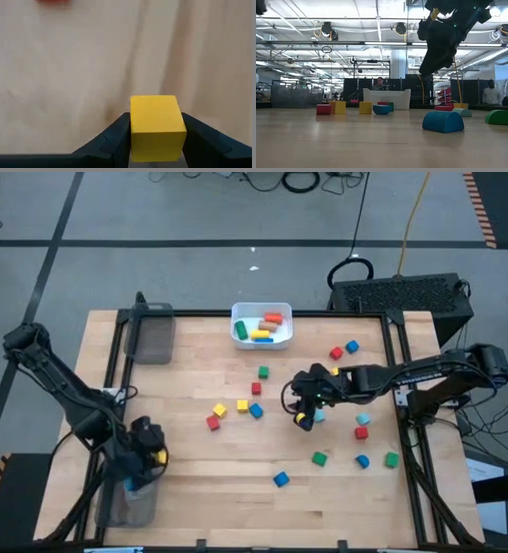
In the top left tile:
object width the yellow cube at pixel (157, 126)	2.9 cm.
